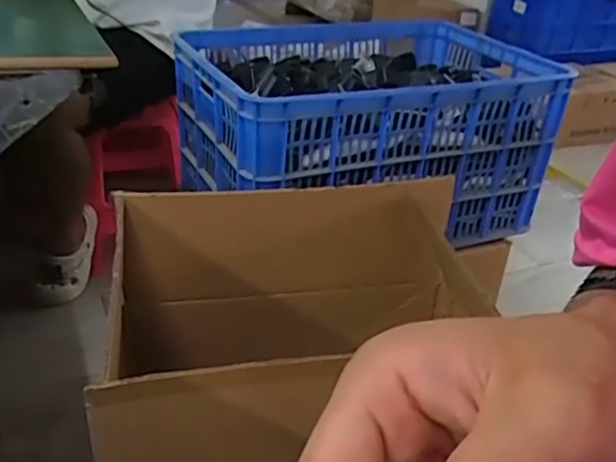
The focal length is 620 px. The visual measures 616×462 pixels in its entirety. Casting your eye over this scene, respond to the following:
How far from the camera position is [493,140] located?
998mm

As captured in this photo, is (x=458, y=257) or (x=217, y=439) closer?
(x=217, y=439)

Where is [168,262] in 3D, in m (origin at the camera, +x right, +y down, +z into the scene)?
(-0.192, 0.043, 0.859)

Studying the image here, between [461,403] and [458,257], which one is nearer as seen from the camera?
[461,403]

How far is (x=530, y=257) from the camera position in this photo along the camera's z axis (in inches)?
79.17

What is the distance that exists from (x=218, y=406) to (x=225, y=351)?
1.281 feet

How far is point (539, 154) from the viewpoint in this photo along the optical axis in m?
1.043

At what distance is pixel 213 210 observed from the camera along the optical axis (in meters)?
0.836

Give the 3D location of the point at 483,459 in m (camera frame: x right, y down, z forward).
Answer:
(0.042, 0.055, 0.150)

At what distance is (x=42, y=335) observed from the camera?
1.407m

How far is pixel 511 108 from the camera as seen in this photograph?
0.978m

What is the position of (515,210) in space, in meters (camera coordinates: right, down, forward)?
(0.363, -0.037, 1.091)

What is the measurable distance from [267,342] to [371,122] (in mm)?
366

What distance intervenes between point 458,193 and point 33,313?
99.5 cm

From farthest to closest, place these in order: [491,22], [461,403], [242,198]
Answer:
[491,22] → [242,198] → [461,403]

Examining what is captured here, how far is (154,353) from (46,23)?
58.4 centimetres

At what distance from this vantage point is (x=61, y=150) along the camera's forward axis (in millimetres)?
1380

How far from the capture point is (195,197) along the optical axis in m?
0.823

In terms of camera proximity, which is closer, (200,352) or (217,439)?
(217,439)

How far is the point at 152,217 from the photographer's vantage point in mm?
816

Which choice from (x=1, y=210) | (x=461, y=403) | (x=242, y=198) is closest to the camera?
(x=461, y=403)

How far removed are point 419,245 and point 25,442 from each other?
30.78 inches

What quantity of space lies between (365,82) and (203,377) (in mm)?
662
